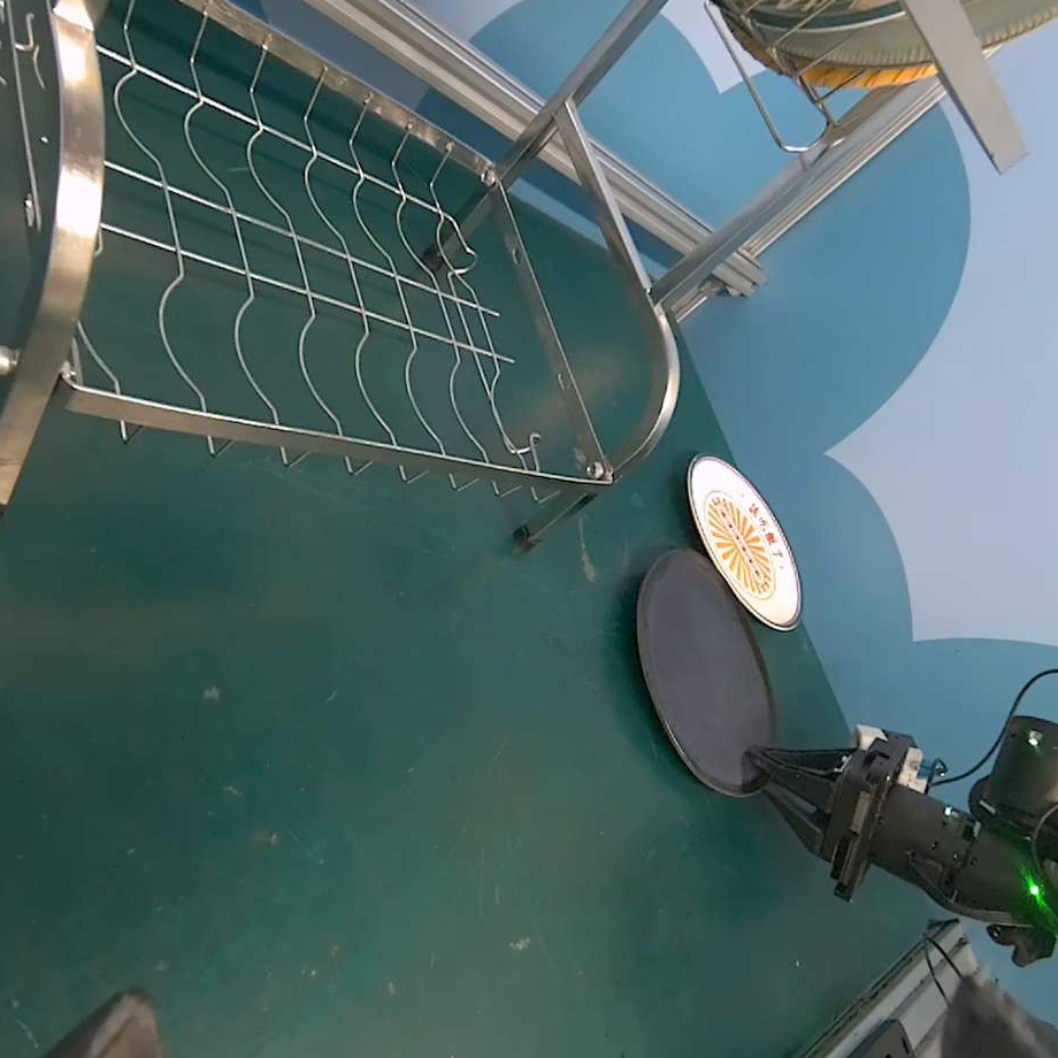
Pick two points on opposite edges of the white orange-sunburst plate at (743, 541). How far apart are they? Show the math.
True size ≈ 17.1 cm
Opposite edges: (693, 461), (796, 622)
Size in the image = sqrt((796 - 693)^2 + (622 - 461)^2) = 191 px
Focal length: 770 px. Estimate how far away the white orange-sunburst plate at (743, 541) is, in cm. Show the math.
Distance from the camera = focal length * true size / size in the image = 770 * 17.1 / 191 = 68.9 cm
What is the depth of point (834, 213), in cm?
83.5
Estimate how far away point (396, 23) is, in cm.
51.6
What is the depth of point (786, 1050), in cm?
48.2
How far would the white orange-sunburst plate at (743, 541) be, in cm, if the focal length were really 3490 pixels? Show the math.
Distance from the camera = focal length * true size / size in the image = 3490 * 17.1 / 191 = 312.5 cm
